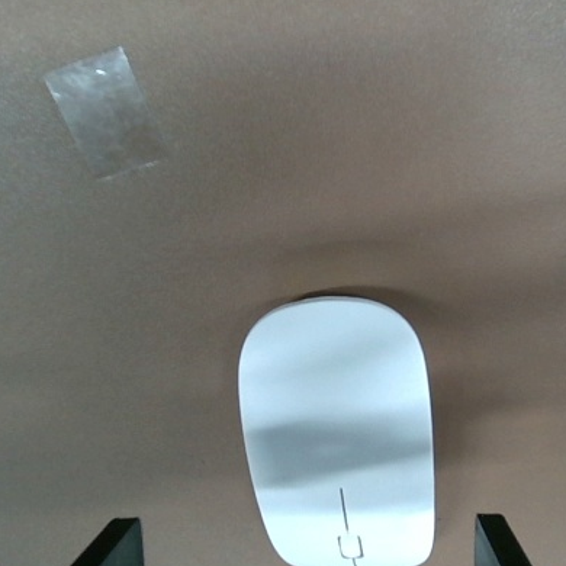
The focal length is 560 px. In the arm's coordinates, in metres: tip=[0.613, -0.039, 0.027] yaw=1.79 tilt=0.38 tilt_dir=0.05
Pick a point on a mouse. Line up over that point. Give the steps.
Mouse: at (338, 453)
Spot straight below the gripper: (318, 482)
Error right in the image ~ 0.007 m
Error up in the image ~ 0.011 m
Image right, in the arm's axes = (cos(yaw), sin(yaw)) = (cos(1.79), sin(1.79)) = (-0.217, 0.976)
Image up, in the arm's axes = (-sin(yaw), cos(yaw)) = (-0.976, -0.217)
Move = error right * image right + error up * image up = 0.007 * (-0.217, 0.976) + 0.011 * (-0.976, -0.217) = (-0.012, 0.004) m
Goal = tip + move = (0.613, -0.039) + (-0.012, 0.004) = (0.601, -0.035) m
Distance to move = sqrt((-0.012)**2 + 0.004**2) = 0.013 m
Lined up to begin with (within 0.02 m)? 0.013 < 0.02, so yes
